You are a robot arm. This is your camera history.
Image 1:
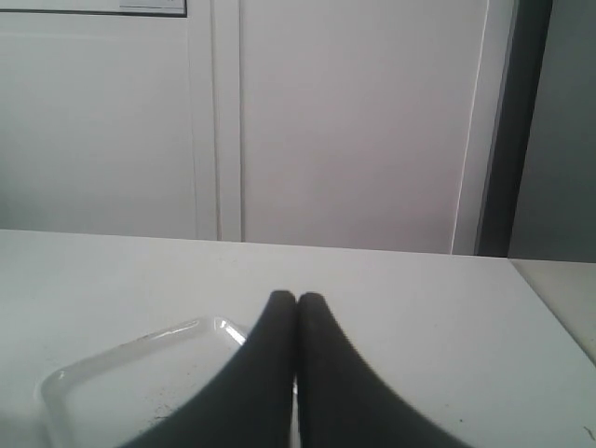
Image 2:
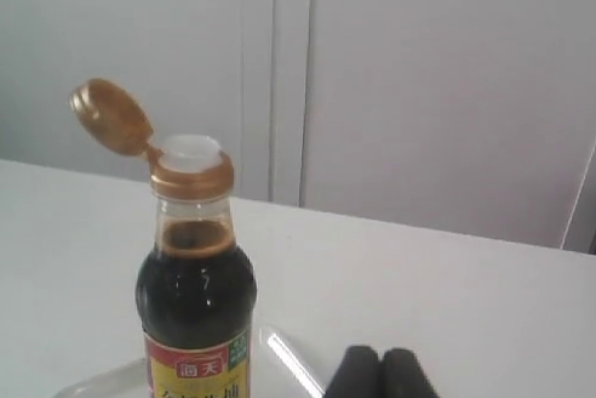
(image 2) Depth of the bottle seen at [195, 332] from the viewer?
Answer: Somewhere near 0.327 metres.
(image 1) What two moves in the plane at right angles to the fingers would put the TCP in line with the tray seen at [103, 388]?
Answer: Shift it 0.176 metres to the left and 0.238 metres down.
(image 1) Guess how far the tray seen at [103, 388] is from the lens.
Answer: Looks like 0.429 metres.
